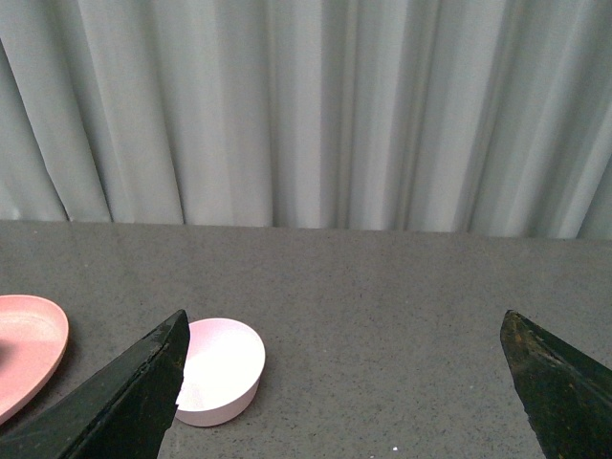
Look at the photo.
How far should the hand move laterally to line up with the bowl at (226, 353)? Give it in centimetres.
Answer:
The side offset from the fingertips to the bowl at (226, 353) works out to 10.6cm left.
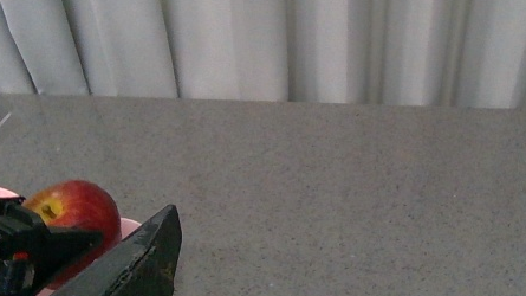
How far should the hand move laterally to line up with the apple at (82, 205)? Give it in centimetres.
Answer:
The side offset from the fingertips to the apple at (82, 205) works out to 20.7cm left.
